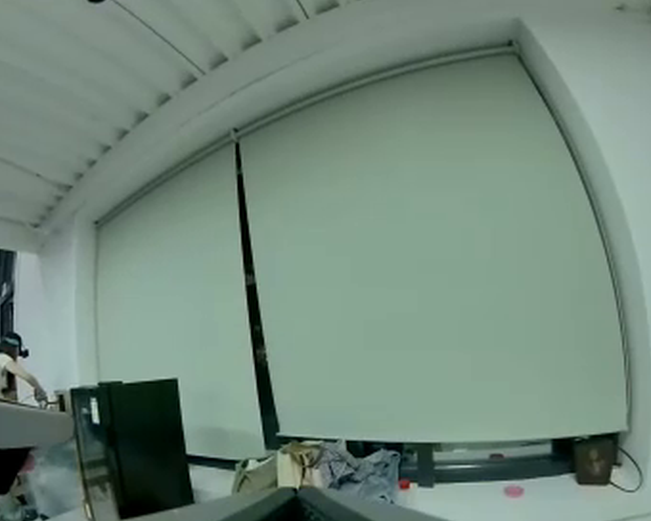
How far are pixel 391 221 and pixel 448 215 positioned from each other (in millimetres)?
262

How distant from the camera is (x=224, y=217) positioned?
180.4 centimetres

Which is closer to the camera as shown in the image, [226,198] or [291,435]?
[291,435]

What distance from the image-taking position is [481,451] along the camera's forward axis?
1.275 m

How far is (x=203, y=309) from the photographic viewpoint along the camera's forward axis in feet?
5.573

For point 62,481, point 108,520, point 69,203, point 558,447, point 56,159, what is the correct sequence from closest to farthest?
point 108,520
point 558,447
point 62,481
point 56,159
point 69,203

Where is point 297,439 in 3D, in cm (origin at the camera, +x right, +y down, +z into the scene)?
(-13.6, 92.6, 130.9)

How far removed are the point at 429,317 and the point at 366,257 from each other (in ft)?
1.331

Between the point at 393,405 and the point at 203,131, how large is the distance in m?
2.029

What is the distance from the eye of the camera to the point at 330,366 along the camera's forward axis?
1357mm

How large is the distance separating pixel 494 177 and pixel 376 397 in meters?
1.147

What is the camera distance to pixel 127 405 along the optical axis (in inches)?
36.03

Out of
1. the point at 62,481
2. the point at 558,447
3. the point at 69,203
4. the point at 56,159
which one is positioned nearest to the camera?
the point at 558,447

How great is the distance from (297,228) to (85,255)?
2.188m

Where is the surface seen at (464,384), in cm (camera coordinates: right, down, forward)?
(60.5, 49.4, 110.2)

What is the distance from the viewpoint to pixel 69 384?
1.873 metres

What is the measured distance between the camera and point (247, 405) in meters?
1.442

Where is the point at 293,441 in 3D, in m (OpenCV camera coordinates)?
(-0.159, 0.949, 1.323)

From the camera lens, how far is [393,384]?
4.003ft

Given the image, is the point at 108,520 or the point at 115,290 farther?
the point at 115,290

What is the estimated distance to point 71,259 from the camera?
2.189 meters

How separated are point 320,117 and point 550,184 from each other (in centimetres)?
123.0

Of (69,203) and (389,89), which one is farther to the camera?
(69,203)
